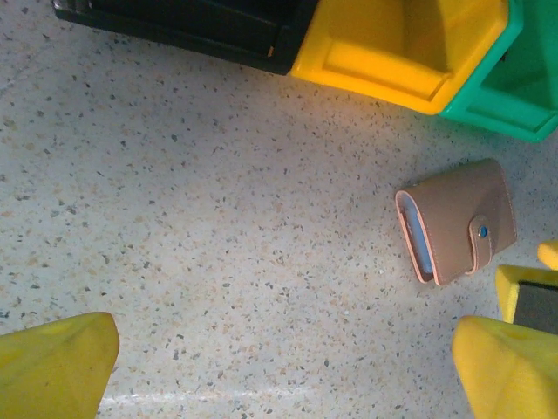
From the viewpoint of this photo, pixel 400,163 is 266 mm away.
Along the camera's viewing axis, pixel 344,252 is 240 mm out.
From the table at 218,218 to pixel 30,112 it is 111 mm.
